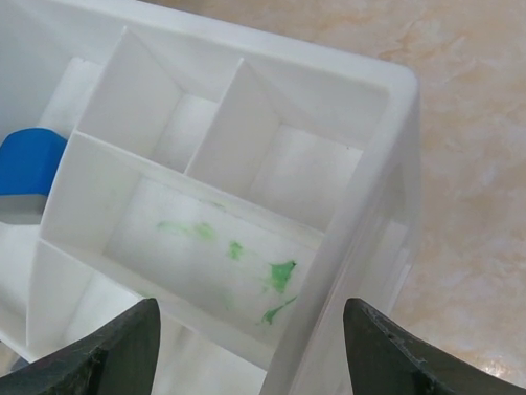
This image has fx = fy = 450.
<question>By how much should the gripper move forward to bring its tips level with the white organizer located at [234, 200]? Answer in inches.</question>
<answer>Looks like 1.7 in.</answer>
